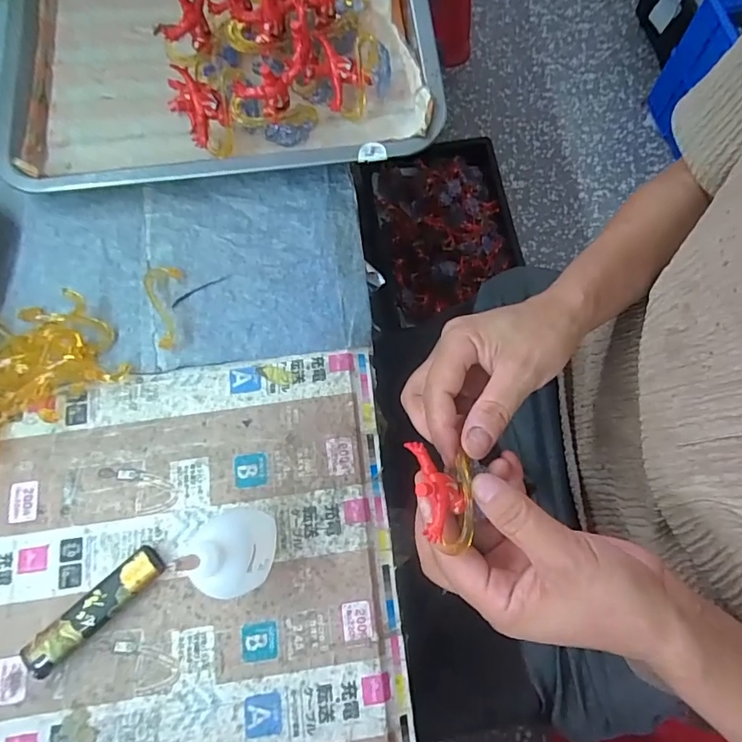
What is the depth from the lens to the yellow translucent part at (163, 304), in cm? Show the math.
Edges: (165, 266), (158, 349)
Physical size across the view ≈ 5.6 cm
Size in pixels = sqrt((165 - 158)^2 + (349 - 266)^2) = 83 px
Focal length ≈ 490 px
Distance = focal length * physical size / size in pixels = 490 * 5.6 / 83 = 33.1 cm
